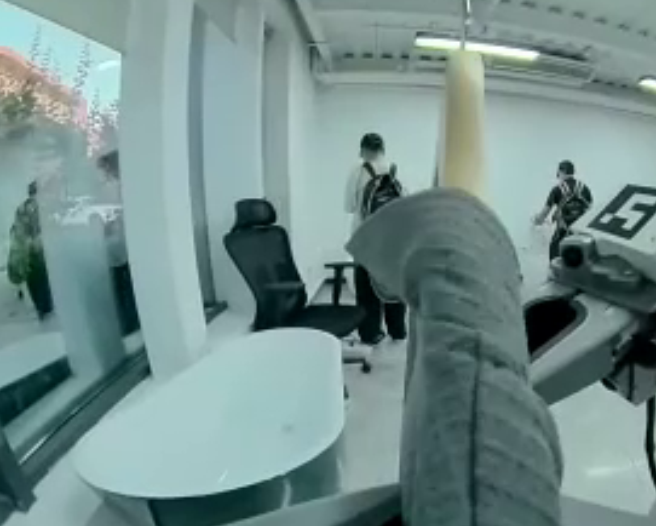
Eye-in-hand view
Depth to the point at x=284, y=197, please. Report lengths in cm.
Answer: 326.5
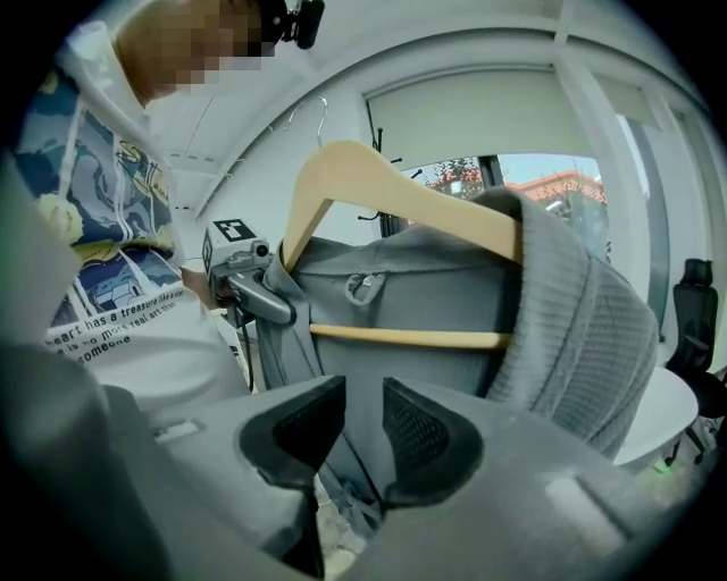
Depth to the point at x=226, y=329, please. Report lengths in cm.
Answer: 178.1
